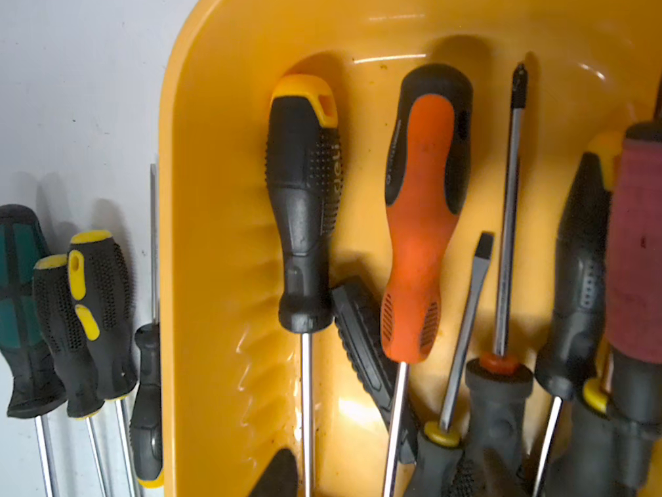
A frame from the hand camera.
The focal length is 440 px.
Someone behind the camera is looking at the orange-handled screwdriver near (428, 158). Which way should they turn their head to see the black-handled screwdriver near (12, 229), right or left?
Left.
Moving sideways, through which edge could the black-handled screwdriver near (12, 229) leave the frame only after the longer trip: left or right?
Right.
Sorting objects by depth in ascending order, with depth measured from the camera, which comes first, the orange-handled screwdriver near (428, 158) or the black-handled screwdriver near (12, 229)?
The orange-handled screwdriver.
